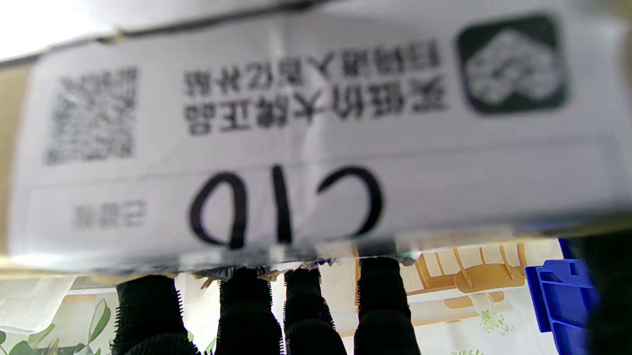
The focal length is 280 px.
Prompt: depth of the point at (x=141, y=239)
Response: Around 1.3 in.

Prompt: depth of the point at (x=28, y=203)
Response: Around 1.4 in.

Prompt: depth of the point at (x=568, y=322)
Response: Around 7.8 in.

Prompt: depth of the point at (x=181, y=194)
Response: Around 1.4 in.

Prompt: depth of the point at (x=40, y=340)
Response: Around 18.1 in.

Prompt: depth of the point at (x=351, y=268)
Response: Around 25.0 in.

